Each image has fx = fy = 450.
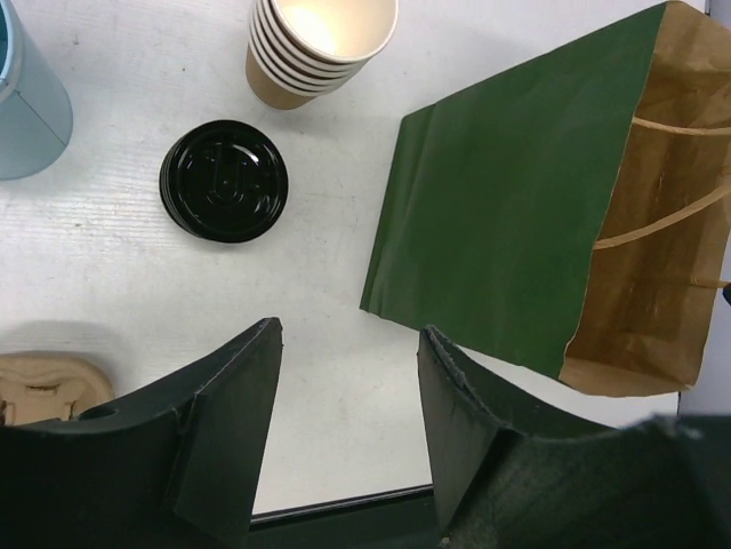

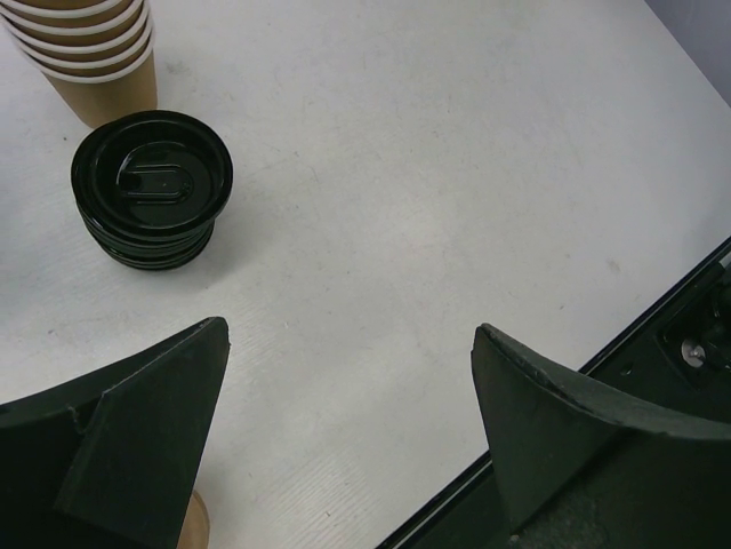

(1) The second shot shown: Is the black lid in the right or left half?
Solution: left
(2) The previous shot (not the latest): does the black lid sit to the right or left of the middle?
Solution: left
